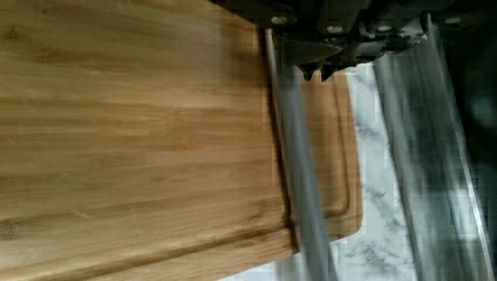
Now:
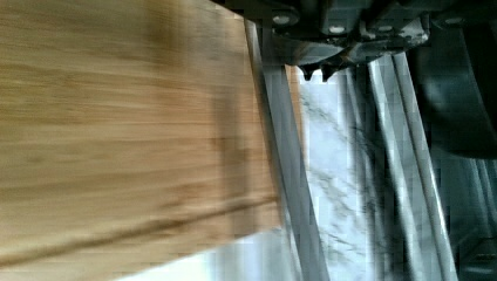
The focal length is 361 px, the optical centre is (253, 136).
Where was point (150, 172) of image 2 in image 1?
[237, 189]
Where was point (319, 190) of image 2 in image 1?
[373, 207]
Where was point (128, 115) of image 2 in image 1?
[219, 141]
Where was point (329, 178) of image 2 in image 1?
[381, 195]
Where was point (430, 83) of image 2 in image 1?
[477, 102]
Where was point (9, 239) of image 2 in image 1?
[141, 243]
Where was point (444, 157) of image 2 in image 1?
[491, 174]
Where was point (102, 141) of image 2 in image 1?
[202, 163]
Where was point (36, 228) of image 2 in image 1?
[159, 235]
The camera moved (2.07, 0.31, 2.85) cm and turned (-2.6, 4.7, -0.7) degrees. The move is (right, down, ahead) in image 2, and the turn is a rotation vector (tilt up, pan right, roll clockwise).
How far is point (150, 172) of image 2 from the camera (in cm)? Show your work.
Match in image 1: (237, 189)
Lens distortion: small
With the camera's turn undone = (237, 189) rotated by (2.6, -4.7, 0.7) degrees = (207, 172)
Disparity in x = 207 - 150 = 57 px
Pixels from centre = 207 - 253 = -46 px
Depth = (focal length * move right - pixels from centre * move ahead) / disparity = (361 * 2.07 - (-46) * 2.85) / 57 = (747.27 - (-131.1)) / 57 = 878.37 / 57 = 15.4 cm
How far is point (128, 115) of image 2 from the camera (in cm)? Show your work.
Match in image 1: (219, 141)
Lens distortion: small
With the camera's turn undone = (219, 141) rotated by (2.6, -4.7, 0.7) degrees = (189, 124)
Disparity in x = 189 - 128 = 61 px
Pixels from centre = 189 - 253 = -64 px
Depth = (focal length * move right - pixels from centre * move ahead) / disparity = (361 * 2.07 - (-64) * 2.85) / 61 = (747.27 - (-182.4)) / 61 = 929.67 / 61 = 15.2 cm
